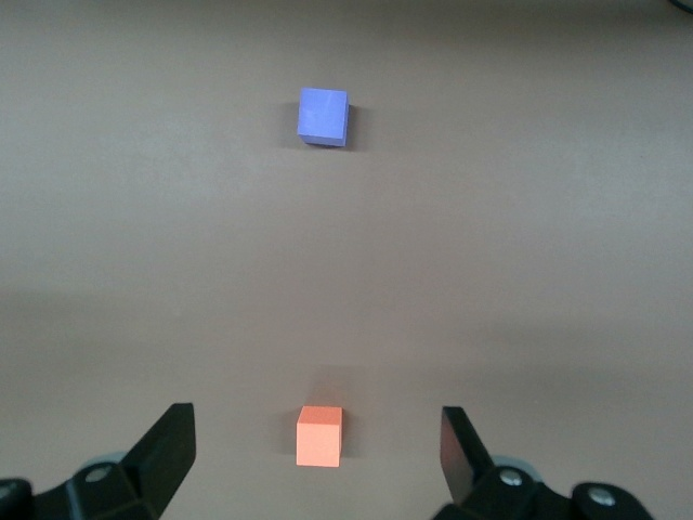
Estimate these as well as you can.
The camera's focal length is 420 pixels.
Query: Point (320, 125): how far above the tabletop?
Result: It's 58 mm up.
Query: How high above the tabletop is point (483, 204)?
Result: It's 0 mm up.
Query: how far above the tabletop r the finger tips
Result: The drop is 459 mm.
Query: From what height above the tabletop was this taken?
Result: The camera is at 615 mm.
